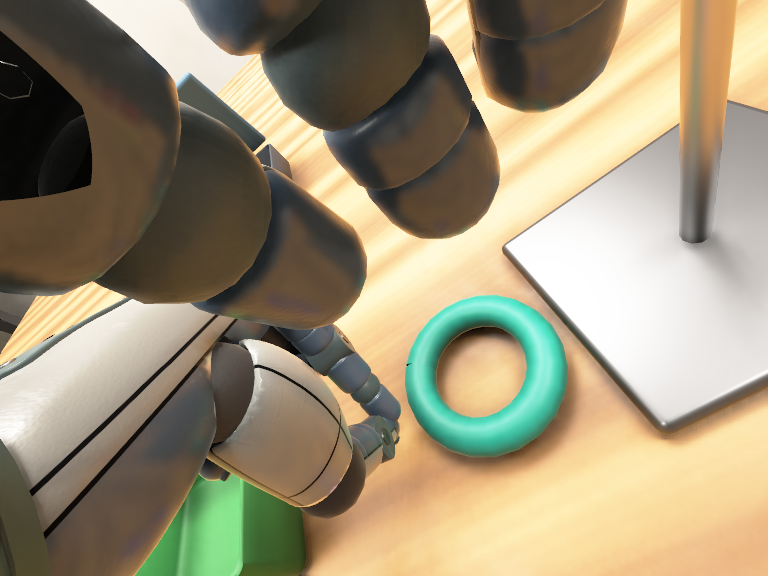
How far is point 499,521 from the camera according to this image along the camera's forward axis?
136 millimetres

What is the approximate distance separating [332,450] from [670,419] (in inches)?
4.37

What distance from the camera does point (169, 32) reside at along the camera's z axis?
1.425 meters

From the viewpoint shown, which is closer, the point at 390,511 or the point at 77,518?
the point at 77,518

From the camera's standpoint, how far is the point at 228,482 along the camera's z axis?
225mm

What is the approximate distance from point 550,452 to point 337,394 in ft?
0.395

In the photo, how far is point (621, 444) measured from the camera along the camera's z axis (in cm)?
12.7

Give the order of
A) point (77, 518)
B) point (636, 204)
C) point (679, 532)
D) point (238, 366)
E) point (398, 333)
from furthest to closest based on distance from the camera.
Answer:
point (398, 333) → point (636, 204) → point (679, 532) → point (238, 366) → point (77, 518)

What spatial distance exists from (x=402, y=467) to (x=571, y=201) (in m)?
0.156

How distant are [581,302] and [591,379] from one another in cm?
3.2

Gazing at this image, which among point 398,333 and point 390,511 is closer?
point 390,511

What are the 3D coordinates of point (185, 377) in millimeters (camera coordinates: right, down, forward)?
(-37, 16, 65)

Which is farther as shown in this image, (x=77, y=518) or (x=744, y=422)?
(x=744, y=422)

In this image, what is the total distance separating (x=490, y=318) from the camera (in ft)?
0.552

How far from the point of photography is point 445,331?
0.586 ft

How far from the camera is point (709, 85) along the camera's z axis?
0.092 meters

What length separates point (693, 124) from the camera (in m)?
0.102

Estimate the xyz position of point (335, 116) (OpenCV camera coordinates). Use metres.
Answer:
(-0.004, -0.014, 0.028)

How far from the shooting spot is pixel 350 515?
6.74 inches

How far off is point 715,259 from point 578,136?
0.365ft

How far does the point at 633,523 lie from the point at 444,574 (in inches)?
2.78

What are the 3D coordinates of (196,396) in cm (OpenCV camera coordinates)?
(-3.5, 2.0, 6.6)

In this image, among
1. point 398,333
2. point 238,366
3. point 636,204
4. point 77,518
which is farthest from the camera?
point 398,333
